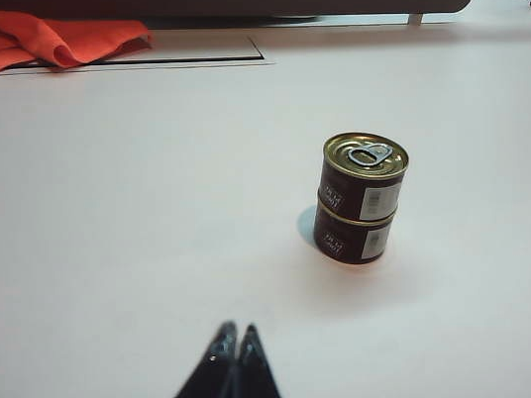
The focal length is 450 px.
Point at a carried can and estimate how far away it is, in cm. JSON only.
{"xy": [366, 165], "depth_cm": 27.3}
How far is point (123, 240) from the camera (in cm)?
30.9
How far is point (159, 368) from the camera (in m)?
0.233
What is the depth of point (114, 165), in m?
0.380
